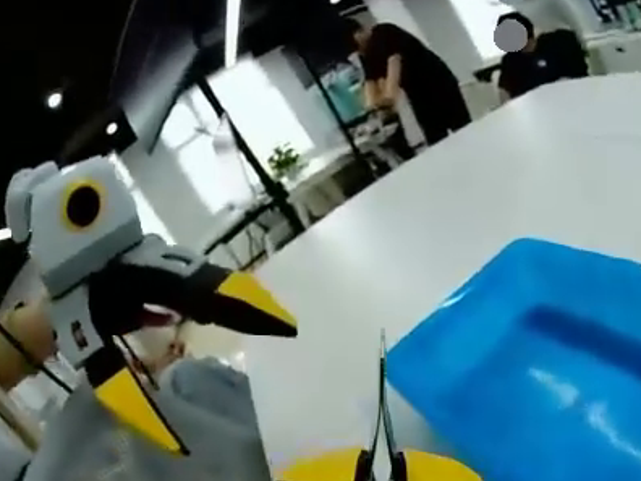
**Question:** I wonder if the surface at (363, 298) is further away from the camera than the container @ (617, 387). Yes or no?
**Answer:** Yes.

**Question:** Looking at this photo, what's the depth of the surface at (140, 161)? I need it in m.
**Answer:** About 3.872 metres.

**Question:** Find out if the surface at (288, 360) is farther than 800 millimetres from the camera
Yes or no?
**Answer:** No.

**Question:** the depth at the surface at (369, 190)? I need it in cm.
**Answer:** About 78.8 centimetres.

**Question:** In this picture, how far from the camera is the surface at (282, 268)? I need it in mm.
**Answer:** About 653 millimetres.

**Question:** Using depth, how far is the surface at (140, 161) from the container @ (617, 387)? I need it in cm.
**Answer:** About 463.6 centimetres.

